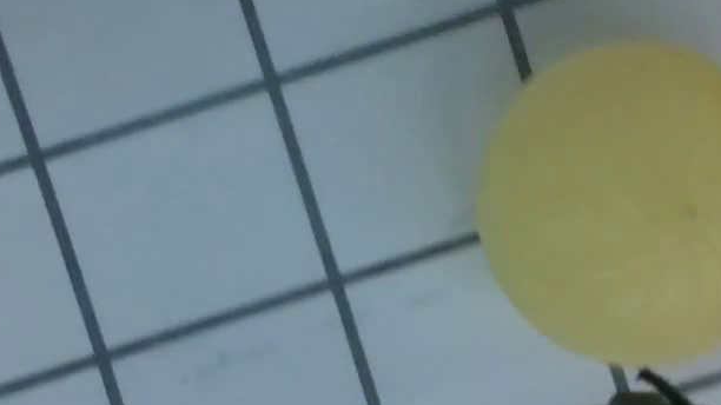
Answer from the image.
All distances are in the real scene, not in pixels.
pixel x=58, y=60 distance from pixel x=593, y=396 ... 127 millimetres
pixel x=137, y=8 / pixel x=599, y=391 distance ... 121 millimetres
distance from pixel x=701, y=158 to pixel x=415, y=98 ... 57 millimetres
pixel x=634, y=26 distance from lens ... 216 millimetres
viewer distance to pixel x=415, y=98 ... 214 millimetres
viewer distance to pixel x=137, y=8 ... 211 millimetres
pixel x=599, y=391 depth estimate ... 217 millimetres
estimated depth of pixel x=58, y=60 ... 210 millimetres
